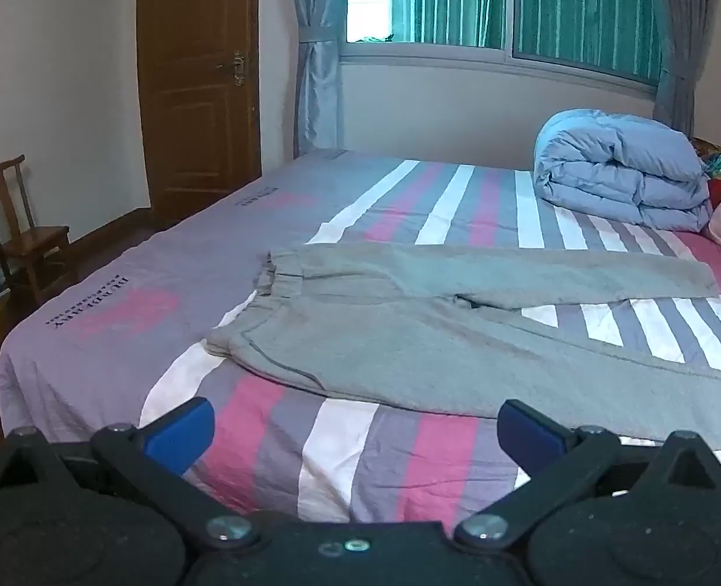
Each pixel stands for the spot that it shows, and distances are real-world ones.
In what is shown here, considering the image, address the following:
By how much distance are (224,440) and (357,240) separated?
0.53m

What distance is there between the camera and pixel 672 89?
1.45 meters

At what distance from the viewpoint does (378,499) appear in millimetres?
369

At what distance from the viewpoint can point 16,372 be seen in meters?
0.49

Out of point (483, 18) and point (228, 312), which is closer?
point (228, 312)

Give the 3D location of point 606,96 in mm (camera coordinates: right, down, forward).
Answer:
(1122, -905, 1628)

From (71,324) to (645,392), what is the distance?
82.5 cm

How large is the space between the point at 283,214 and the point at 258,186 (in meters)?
0.27

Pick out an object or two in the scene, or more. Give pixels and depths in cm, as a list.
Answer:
- pants (426,335): 56.4 cm
- bed (94,312): 60.2 cm

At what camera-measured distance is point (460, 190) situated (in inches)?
47.50

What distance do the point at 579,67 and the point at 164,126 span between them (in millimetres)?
2109

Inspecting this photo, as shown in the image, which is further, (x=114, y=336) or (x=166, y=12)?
(x=166, y=12)

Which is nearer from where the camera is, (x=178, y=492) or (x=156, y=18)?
(x=178, y=492)

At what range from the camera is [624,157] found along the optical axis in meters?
1.03

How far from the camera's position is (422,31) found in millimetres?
1778

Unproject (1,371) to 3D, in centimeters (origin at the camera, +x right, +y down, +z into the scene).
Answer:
(-55.8, 11.7, 50.4)

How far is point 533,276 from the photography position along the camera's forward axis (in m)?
0.74

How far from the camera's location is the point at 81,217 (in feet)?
6.45
